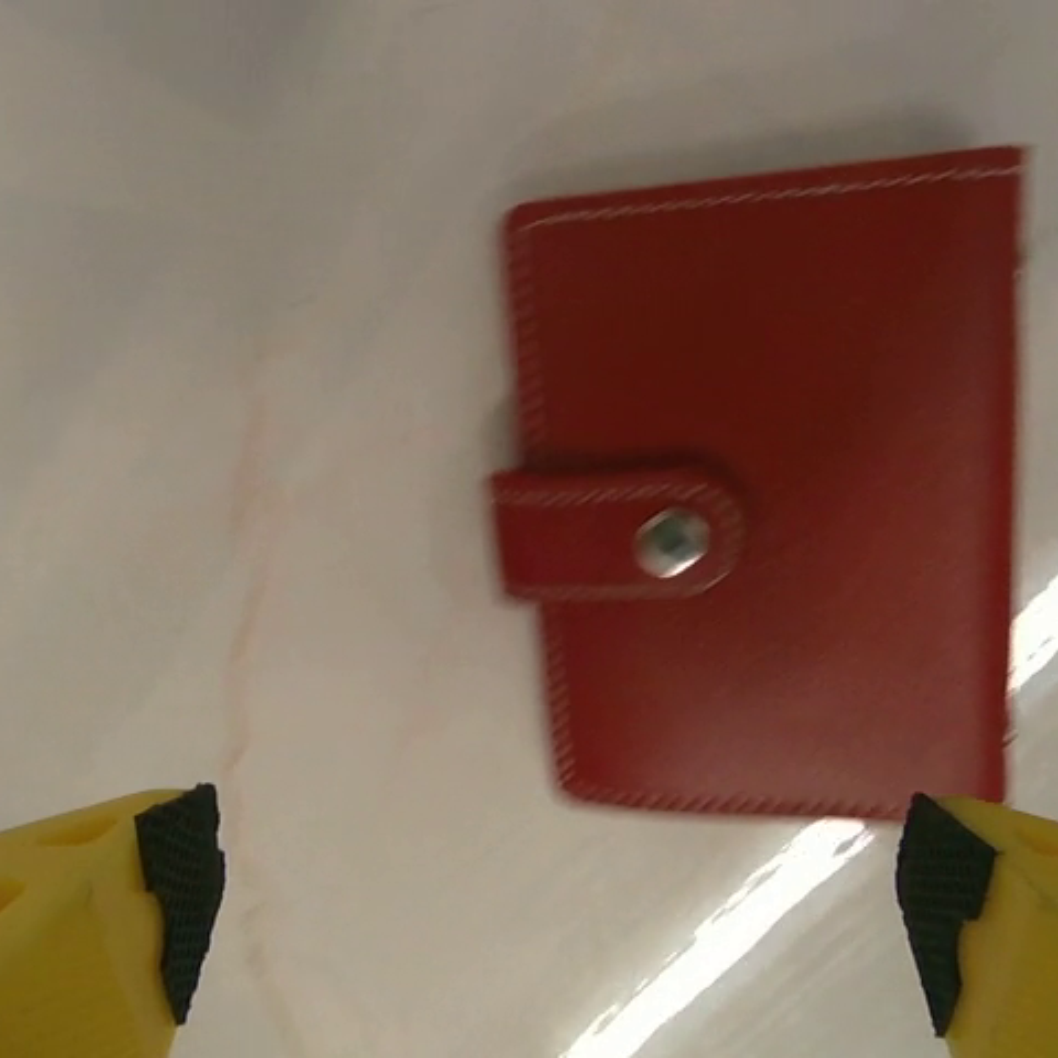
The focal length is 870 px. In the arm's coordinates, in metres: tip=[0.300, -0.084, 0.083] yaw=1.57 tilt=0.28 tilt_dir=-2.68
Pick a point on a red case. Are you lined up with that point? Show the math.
Red case: at (770, 358)
Spot straight below the gripper: (599, 660)
Gap right in the picture ≈ 0.024 m
Gap up in the picture ≈ 0.051 m
Picture right, in the arm's axes = (cos(yaw), sin(yaw)) = (cos(1.57), sin(1.57)) = (0.001, 1.000)
Picture up, in the arm's axes = (-sin(yaw), cos(yaw)) = (-1.000, 0.001)
Move = gap right × picture right + gap up × picture up = 0.024 × (0.001, 1.000) + 0.051 × (-1.000, 0.001) = (-0.051, 0.024) m
Goal = tip + move = (0.300, -0.084) + (-0.051, 0.024) = (0.249, -0.060) m
Distance to move = √((-0.051)² + 0.024²) = 0.056 m
Lined up (within 0.02 m)? 0.056 ≥ 0.02, so no
